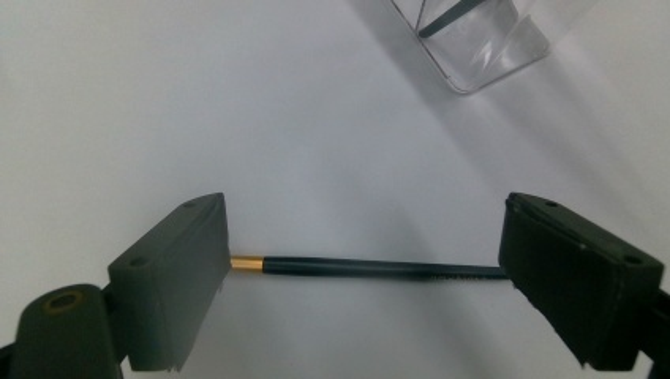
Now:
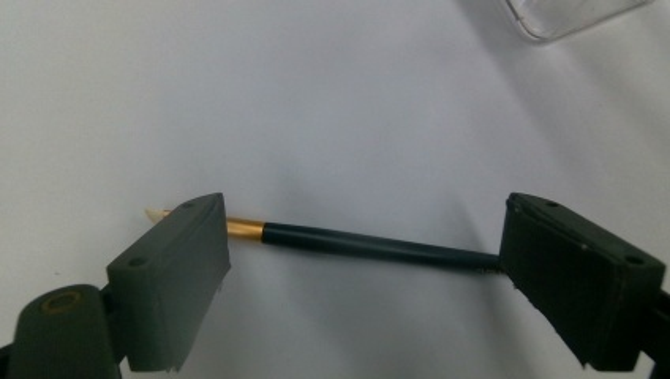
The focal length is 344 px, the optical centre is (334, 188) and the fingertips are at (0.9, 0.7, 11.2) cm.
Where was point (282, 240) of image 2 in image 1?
[281, 270]
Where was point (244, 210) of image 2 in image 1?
[243, 247]
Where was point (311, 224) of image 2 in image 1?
[302, 255]
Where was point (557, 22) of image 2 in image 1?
[476, 78]
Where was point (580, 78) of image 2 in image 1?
[499, 119]
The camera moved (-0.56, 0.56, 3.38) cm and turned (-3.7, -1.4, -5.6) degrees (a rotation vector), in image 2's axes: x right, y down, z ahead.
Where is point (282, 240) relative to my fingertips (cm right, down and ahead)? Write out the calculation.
Same point in image 1: (281, 270)
Lens distortion: small
Corrected for the turn = (281, 270) rotated by (3.7, 1.4, 5.6) degrees = (284, 242)
Shift in x = 284 − 282 = 2 px, too small to triangulate
Depth ≈ 11.8 cm
Right of the camera = (x − centre x) × depth ÷ focal length = (282 − 334) × 11.8 ÷ 344 = -1.8 cm
Down from the camera = (y − centre y) × depth ÷ focal length = (240 − 188) × 11.8 ÷ 344 = 1.8 cm
Offset = (right, down, depth) − fingertips = (-1.8, 1.8, 11.8) − (0.9, 0.7, 11.2) = (-2.7, 1.1, 0.6) cm
Between the fingers? maybe
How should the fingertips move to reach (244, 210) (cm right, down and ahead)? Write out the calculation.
Same point in image 1: (243, 247)
Lens distortion: small
Corrected for the turn = (243, 247) rotated by (3.7, 1.4, 5.6) degrees = (248, 216)
Shift in y = 216 − 210 = 6 px, too small to triangulate
Depth ≈ 12.6 cm
Right of the camera = (x − centre x) × depth ÷ focal length = (244 − 334) × 12.6 ÷ 344 = -3.3 cm
Down from the camera = (y − centre y) × depth ÷ focal length = (210 − 188) × 12.6 ÷ 344 = 0.8 cm
Offset = (right, down, depth) − fingertips = (-3.3, 0.8, 12.6) − (0.9, 0.7, 11.2) = (-4.2, 0.1, 1.4) cm
Between the fingers? maybe
